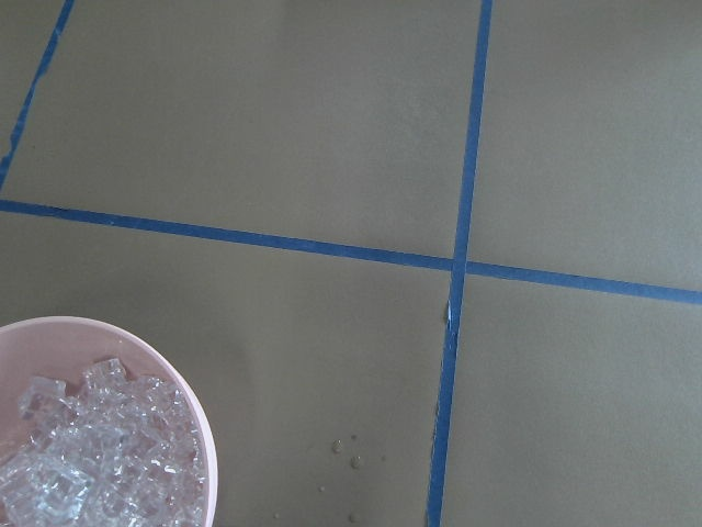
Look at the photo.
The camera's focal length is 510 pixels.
depth of the spot at pixel (129, 315) = 403 millimetres.
measured depth of the spot at pixel (33, 293) = 412 millimetres.
the spot at pixel (541, 473) to the spot at pixel (129, 315) dist = 331 millimetres.
